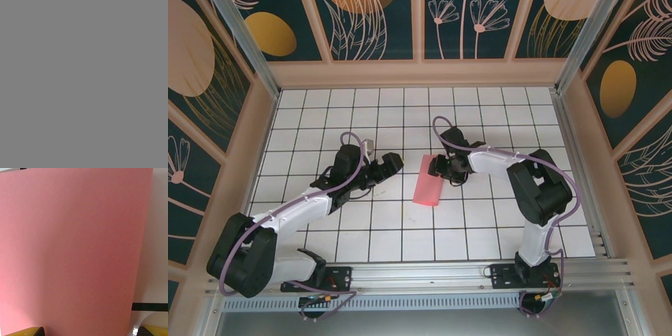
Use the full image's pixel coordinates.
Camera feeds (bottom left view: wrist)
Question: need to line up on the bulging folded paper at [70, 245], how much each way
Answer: Left: 1.0 cm, up: 4.3 cm

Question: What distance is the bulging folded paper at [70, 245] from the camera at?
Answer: 8.6 cm

